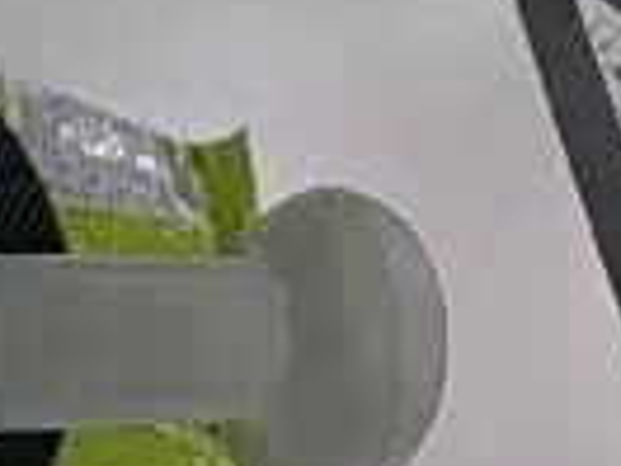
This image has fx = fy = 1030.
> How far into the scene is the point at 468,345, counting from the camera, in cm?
approximately 49.3 centimetres
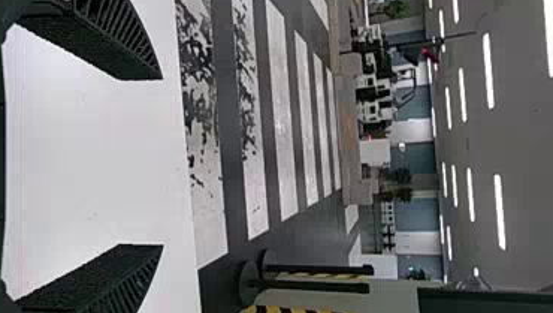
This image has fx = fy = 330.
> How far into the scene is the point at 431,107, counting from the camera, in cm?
approximately 1287.0 centimetres
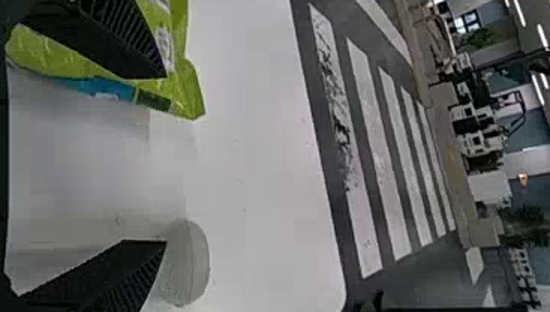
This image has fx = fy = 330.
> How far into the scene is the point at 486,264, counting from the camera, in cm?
approximately 743.2 centimetres
